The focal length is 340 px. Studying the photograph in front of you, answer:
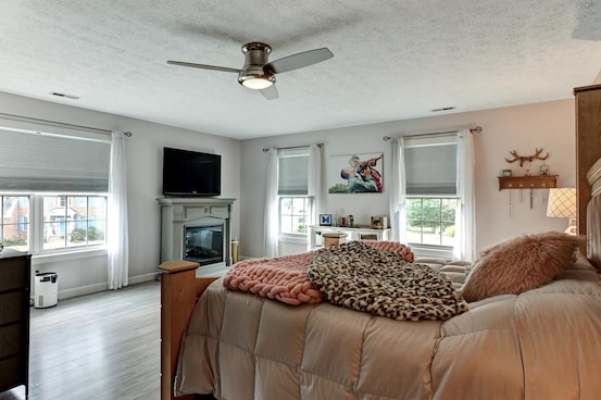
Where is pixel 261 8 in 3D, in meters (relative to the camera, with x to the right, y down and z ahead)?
(-0.24, -1.18, 2.09)

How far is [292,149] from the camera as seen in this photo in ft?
20.8

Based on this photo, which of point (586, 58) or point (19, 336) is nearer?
point (19, 336)

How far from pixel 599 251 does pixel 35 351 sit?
4.19 m

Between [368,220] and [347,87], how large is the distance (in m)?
2.60

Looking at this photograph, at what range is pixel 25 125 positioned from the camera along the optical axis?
3.89 metres

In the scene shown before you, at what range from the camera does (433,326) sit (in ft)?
4.59

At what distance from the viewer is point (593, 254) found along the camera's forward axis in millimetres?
2262

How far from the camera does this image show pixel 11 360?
219 centimetres

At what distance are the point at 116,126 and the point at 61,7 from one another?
3.03m

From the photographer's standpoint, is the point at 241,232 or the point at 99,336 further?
the point at 241,232

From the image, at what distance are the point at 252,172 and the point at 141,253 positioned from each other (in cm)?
264

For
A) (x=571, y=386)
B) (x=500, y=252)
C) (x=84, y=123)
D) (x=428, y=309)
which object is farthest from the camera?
(x=84, y=123)

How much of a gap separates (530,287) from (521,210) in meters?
3.57

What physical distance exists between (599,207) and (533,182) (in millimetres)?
2689

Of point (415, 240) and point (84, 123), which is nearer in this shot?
point (84, 123)

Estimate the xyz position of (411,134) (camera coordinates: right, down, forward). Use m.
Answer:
(1.66, -0.99, 5.24)

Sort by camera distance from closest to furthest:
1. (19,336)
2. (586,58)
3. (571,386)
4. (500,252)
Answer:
(571,386)
(500,252)
(19,336)
(586,58)

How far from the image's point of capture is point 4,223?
3826mm

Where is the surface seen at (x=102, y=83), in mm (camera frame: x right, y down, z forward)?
(-2027, -1196, 3415)

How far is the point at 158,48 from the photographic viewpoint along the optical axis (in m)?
2.63

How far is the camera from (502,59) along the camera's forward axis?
2934 mm

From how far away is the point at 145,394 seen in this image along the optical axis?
89.5 inches
